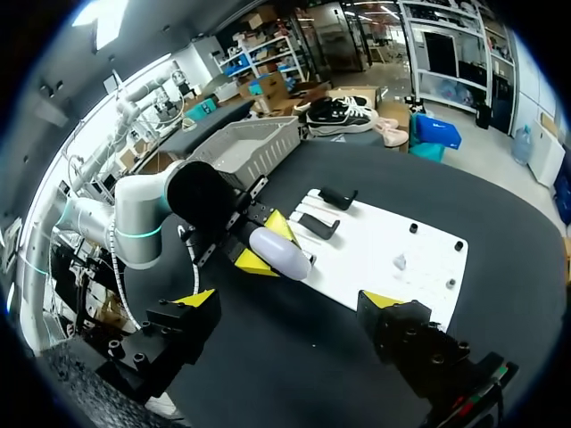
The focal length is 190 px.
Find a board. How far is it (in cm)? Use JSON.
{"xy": [384, 242], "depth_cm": 24.4}
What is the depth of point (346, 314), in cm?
21.3
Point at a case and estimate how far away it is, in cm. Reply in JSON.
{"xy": [277, 252], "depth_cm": 13.5}
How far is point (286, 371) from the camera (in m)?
0.191
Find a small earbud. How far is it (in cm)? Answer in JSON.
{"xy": [401, 263], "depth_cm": 18.9}
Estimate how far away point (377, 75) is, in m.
2.926
